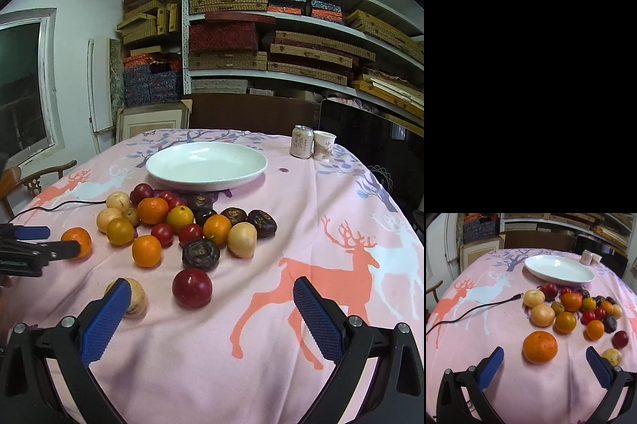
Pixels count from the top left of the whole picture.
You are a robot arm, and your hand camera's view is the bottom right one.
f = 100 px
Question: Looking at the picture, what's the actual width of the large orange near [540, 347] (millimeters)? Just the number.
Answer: 45

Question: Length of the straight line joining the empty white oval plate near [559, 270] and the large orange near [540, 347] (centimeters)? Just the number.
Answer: 32.9

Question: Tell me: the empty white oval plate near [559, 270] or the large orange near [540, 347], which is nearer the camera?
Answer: large orange

